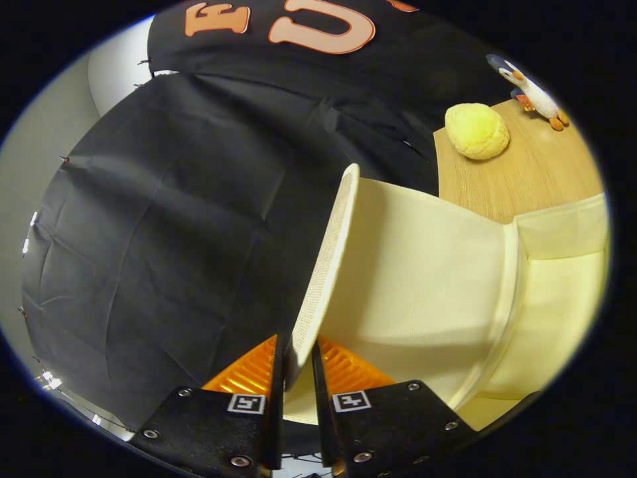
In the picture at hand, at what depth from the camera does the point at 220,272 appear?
1.935 feet

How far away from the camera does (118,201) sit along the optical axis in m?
0.491

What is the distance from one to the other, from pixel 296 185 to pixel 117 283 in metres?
0.718

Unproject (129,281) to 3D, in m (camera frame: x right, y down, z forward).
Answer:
(-0.579, 0.145, 0.475)

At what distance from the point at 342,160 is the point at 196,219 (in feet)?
1.962

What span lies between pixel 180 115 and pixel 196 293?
788mm

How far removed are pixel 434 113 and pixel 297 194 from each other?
29.17 inches

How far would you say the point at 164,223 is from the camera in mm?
548

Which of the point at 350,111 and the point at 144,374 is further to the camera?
the point at 350,111

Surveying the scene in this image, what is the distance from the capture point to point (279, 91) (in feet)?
2.202

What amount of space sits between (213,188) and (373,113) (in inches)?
27.82

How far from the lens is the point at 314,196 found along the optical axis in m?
0.743

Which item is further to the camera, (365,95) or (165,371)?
(365,95)

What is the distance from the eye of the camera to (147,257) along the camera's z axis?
512 mm

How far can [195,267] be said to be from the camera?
564 mm

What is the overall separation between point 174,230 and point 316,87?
0.795 m

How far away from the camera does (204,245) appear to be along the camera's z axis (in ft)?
1.918

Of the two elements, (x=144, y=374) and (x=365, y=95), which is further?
(x=365, y=95)

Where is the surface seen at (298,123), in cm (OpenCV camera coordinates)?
(-6.5, -52.3, 74.2)

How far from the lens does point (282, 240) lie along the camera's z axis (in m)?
0.677

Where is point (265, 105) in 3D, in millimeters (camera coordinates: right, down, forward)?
(-186, -610, 688)
